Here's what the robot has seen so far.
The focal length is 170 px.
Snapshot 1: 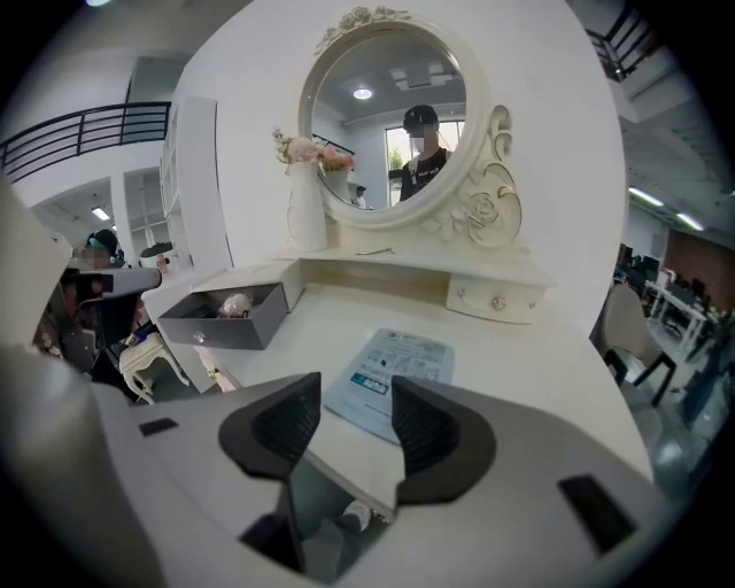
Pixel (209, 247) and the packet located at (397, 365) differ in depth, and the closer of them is the packet located at (397, 365).
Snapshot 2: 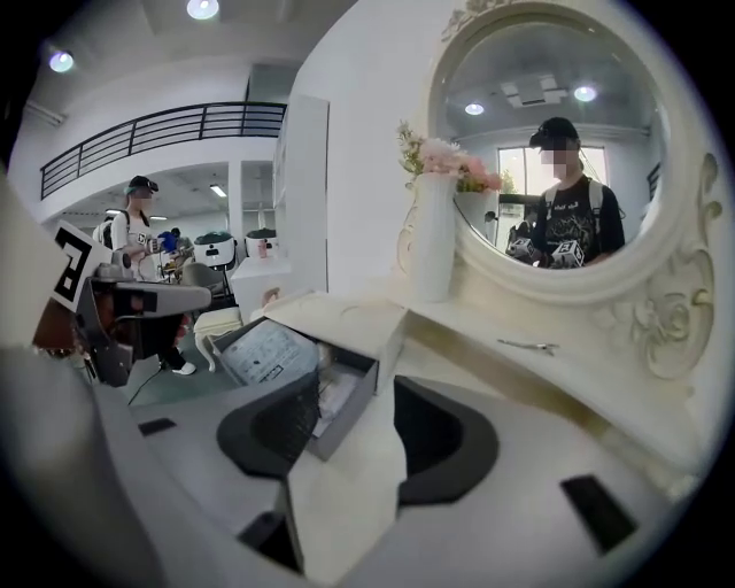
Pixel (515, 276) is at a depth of 23 cm.
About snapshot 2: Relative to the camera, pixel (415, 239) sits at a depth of 32 cm.
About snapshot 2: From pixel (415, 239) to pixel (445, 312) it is 15 cm.
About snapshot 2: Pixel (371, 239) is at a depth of 63 cm.
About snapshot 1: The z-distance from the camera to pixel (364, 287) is 44 cm.
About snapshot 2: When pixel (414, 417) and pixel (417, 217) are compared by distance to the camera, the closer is pixel (414, 417).
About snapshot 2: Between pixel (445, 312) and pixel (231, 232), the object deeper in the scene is pixel (231, 232).
